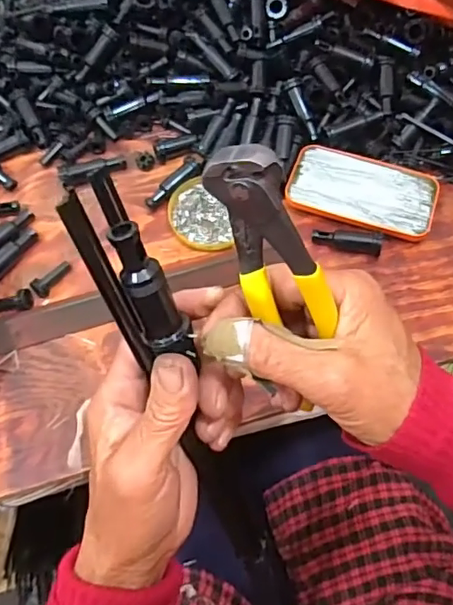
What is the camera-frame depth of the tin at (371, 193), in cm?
55.1
